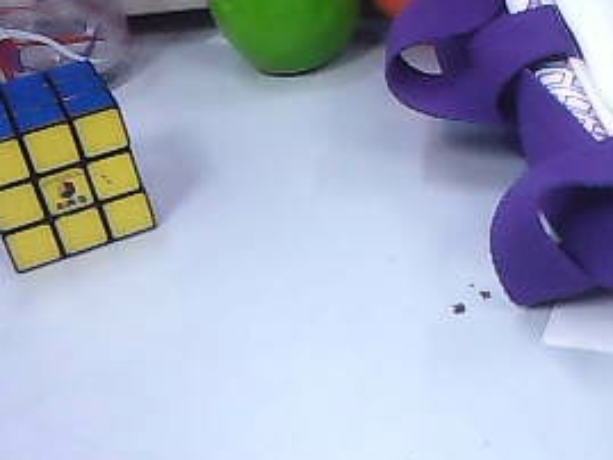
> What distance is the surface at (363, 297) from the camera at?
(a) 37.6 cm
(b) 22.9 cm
(a)
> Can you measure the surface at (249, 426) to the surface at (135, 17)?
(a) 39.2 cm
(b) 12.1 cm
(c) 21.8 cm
(a)
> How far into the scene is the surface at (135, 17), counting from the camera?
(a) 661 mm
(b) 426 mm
(a)
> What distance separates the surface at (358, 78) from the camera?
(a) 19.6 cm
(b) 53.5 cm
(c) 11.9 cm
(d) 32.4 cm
(b)
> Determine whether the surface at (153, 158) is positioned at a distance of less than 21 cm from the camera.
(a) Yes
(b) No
(b)
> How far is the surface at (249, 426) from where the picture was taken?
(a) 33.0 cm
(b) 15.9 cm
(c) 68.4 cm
(a)
